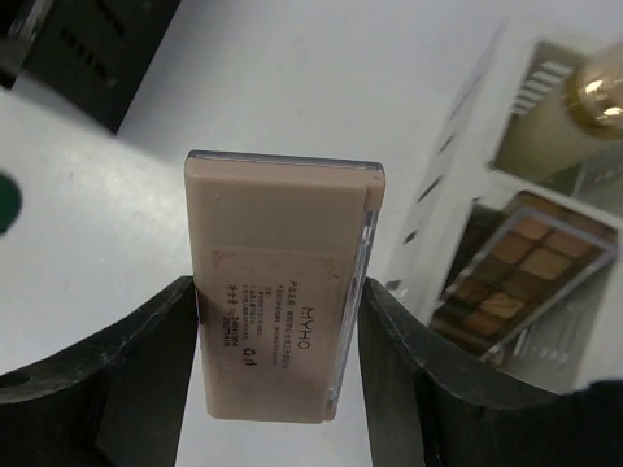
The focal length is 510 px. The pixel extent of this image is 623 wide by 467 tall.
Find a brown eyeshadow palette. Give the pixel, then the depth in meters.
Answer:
(526,270), 0.256 meters

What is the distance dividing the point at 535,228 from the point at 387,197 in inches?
6.21

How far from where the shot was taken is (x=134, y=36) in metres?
0.362

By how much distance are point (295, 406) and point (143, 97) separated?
311mm

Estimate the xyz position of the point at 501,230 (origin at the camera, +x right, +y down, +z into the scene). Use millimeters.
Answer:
(90, -2, 243)

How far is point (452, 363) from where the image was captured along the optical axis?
87 mm

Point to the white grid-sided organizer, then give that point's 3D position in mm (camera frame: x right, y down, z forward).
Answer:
[441,191], at (65, -21, 257)

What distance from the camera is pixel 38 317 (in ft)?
1.257

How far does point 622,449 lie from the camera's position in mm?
32

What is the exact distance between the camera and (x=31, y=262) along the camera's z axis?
388 millimetres

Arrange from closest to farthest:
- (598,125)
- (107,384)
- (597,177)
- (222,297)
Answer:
(107,384) < (222,297) < (598,125) < (597,177)

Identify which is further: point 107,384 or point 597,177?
point 597,177

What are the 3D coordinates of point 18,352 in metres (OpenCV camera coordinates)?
(-0.223, 0.091, 0.381)

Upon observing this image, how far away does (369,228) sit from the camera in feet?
0.417

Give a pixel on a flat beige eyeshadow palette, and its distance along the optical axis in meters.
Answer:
[283, 256], 0.131 meters

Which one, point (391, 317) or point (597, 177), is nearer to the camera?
point (391, 317)

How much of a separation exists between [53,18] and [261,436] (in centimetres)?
30.3

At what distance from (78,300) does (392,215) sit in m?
0.247

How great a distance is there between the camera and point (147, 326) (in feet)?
0.339

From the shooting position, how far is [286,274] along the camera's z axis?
0.135m
